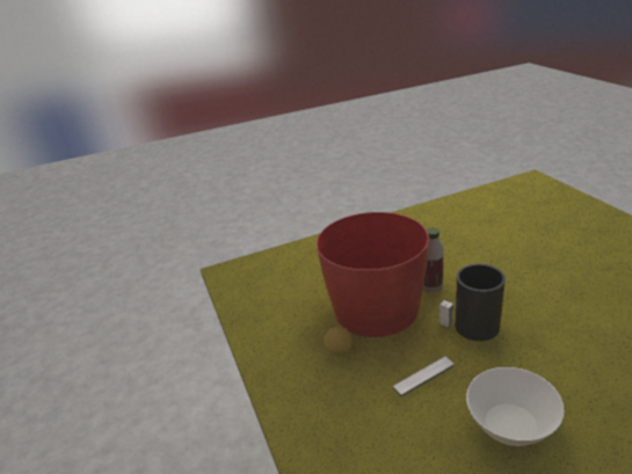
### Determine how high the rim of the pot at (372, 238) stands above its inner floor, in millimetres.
185 millimeters.

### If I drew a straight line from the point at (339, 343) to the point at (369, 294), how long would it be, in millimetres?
116 millimeters.

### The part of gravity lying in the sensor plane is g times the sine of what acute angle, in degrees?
60 deg.

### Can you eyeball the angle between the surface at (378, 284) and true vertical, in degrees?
4 deg.

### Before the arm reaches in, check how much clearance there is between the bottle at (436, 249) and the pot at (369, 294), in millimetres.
18 millimeters.

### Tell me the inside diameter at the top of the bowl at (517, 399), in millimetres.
150 millimeters.

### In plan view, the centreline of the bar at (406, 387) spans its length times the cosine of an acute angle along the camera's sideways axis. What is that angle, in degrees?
29 deg.

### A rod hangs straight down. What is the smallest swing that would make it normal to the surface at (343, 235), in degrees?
86 deg.

